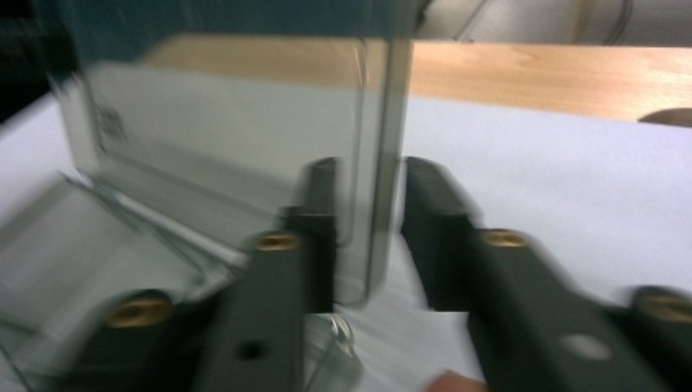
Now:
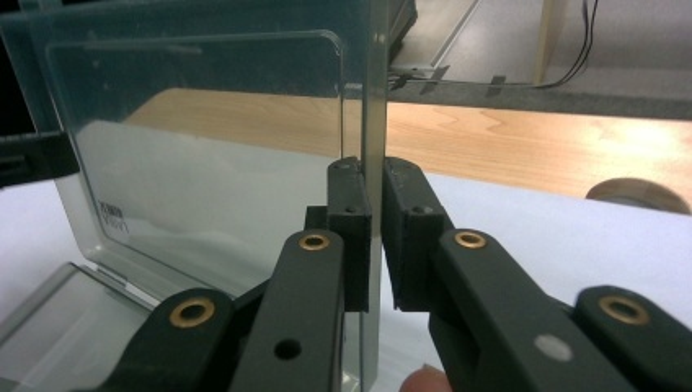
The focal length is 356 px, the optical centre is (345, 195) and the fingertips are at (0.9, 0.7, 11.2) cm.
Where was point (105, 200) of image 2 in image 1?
[106, 106]
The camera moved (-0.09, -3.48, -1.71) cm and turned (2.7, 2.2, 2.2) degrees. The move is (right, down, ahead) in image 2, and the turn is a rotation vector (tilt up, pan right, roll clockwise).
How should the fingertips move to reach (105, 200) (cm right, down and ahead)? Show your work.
Match in image 1: (106, 106)
Lens distortion: small
Without the rotation = (106, 106) rotated by (-2.7, -2.2, -2.2) degrees = (85, 131)
Shift in y = 131 - 200 = -69 px
Pixels from centre = 131 - 195 = -64 px
Depth = (focal length * move down - pixels from centre * move ahead) / shift = (356 * (-3.48) - (-64) * (-1.71)) / (-69) = (-1238.88 - 109.44) / (-69) = -1348.32 / (-69) = 19.5 cm
Right of the camera: about -13.3 cm
Down from the camera: about 0.2 cm
Offset = (right, down, depth) - fingertips = (-13.3, 0.2, 19.5) - (0.9, 0.7, 11.2) = (-14.2, -0.5, 8.3) cm
Between the fingers? no
